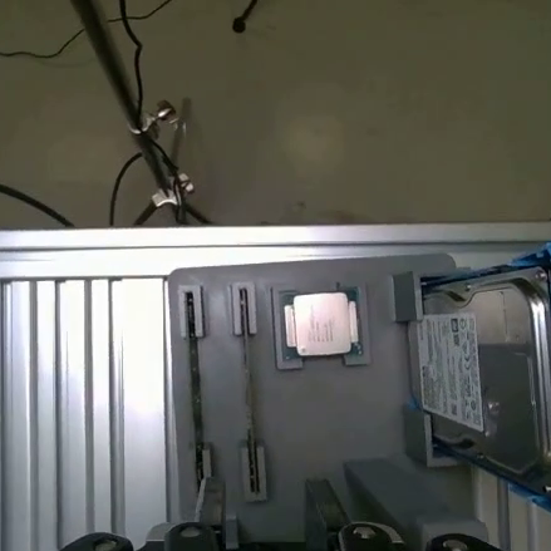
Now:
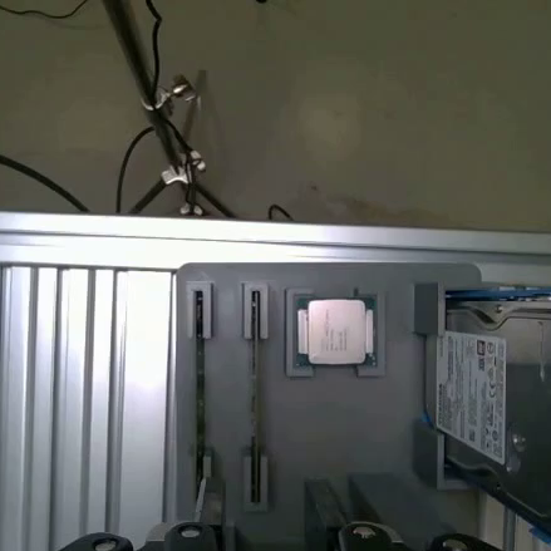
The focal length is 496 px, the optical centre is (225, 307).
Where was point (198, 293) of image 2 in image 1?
[189, 294]
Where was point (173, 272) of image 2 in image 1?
[165, 279]
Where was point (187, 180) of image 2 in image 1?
[177, 201]
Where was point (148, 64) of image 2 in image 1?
[132, 91]
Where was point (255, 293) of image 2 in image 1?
[242, 291]
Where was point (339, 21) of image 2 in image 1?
[314, 45]
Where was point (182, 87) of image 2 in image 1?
[166, 110]
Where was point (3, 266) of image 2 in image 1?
[3, 282]
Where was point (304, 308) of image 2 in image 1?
[290, 303]
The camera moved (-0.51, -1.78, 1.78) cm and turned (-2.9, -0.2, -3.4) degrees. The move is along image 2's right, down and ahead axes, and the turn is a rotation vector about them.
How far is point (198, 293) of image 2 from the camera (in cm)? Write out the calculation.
In image 1: (189, 294)
Lens distortion: small
Corrected for the turn = (189, 294) rotated by (2.9, 0.2, 3.4) degrees = (192, 267)
Disparity in y = 267 - 293 = -26 px
Pixels from centre = 267 - 307 = -40 px
Depth = (focal length * move down - pixels from centre * move ahead) / disparity = (496 * (-1.78) - (-40) * 1.78) / (-26) = (-882.88 - (-71.2)) / (-26) = -811.68 / (-26) = 31.2 cm
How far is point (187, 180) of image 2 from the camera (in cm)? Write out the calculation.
In image 1: (177, 201)
Lens distortion: small
Corrected for the turn = (177, 201) rotated by (2.9, 0.2, 3.4) degrees = (185, 172)
Disparity in y = 172 - 180 = -8 px, too small to triangulate
Depth ~ 79.9 cm
